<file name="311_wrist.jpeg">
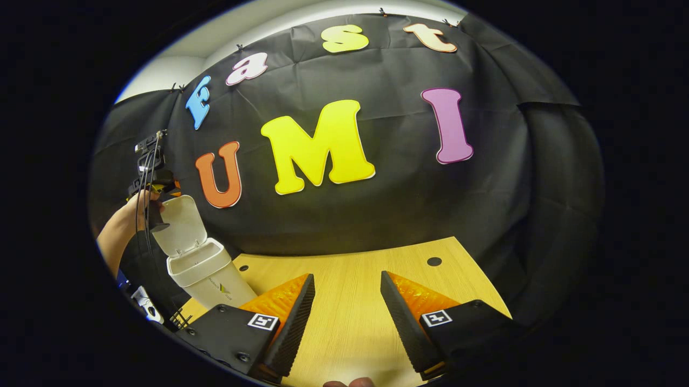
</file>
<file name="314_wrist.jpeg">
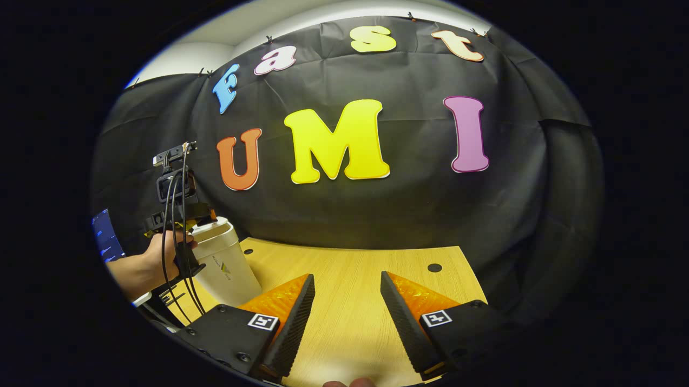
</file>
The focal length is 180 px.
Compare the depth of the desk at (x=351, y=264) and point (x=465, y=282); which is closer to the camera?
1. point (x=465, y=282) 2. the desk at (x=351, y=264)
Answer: 1. point (x=465, y=282)
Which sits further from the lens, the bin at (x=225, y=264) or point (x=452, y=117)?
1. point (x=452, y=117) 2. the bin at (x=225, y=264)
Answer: 1. point (x=452, y=117)
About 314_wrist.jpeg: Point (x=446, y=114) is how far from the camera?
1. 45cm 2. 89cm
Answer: 1. 45cm
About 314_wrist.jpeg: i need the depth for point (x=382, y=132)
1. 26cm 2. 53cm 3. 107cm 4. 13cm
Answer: 2. 53cm
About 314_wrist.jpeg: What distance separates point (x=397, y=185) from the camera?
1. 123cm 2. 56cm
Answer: 2. 56cm
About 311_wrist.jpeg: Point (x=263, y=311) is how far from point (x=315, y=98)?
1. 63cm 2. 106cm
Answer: 1. 63cm
